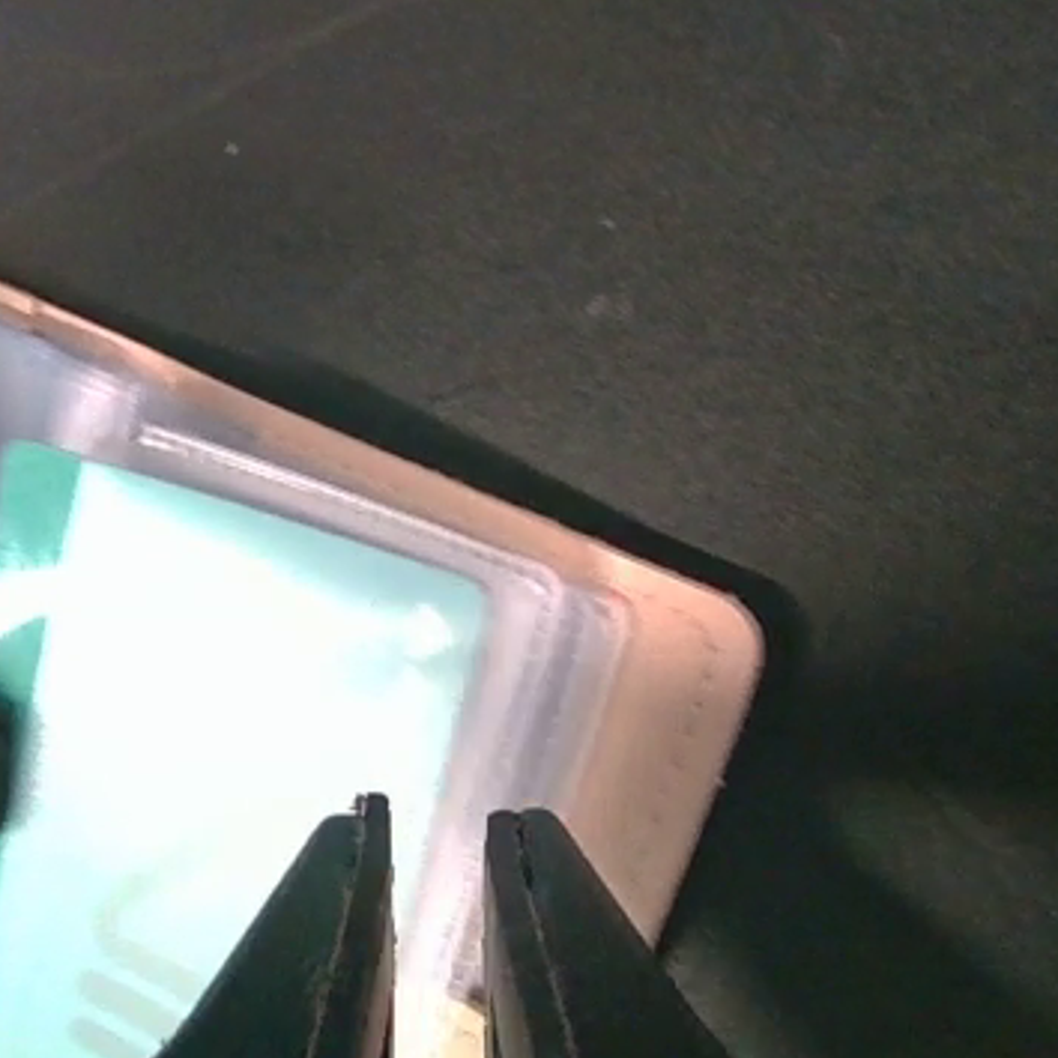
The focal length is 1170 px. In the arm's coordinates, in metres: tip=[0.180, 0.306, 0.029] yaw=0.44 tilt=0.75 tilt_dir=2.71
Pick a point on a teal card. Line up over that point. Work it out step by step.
Teal card: pixel (219, 670)
Where the gripper would land: (505, 845)
Offset right in the picture ≈ -0.029 m
Offset up in the picture ≈ 0.015 m
Picture right, in the arm's axes = (cos(yaw), sin(yaw)) = (cos(0.44), sin(0.44)) = (0.905, 0.426)
Picture up, in the arm's axes = (-sin(yaw), cos(yaw)) = (-0.426, 0.905)
Move = offset right × picture right + offset up × picture up = -0.029 × (0.905, 0.426) + 0.015 × (-0.426, 0.905) = (-0.033, 0.001) m
New position = tip + move = (0.180, 0.306) + (-0.033, 0.001) = (0.147, 0.307) m
Distance to move = √((-0.033)² + 0.001²) = 0.033 m
Lined up to begin with (within 0.02 m)? 0.033 ≥ 0.02, so no
